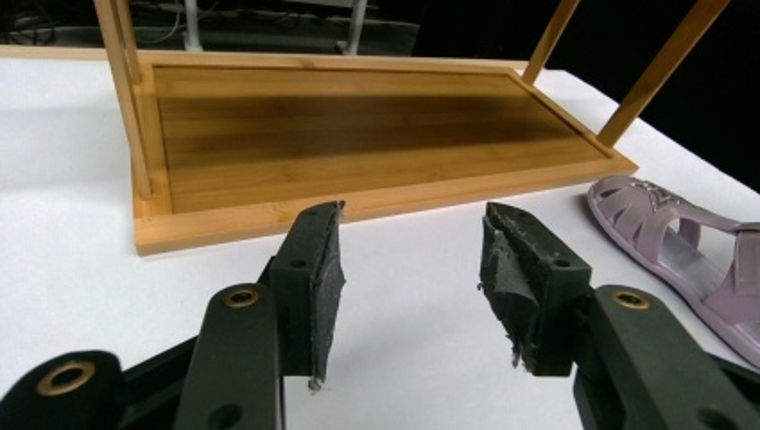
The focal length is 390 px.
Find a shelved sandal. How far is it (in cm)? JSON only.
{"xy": [637, 210], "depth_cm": 29.8}
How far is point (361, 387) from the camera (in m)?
0.19
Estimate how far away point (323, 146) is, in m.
0.31
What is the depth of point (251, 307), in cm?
6.9
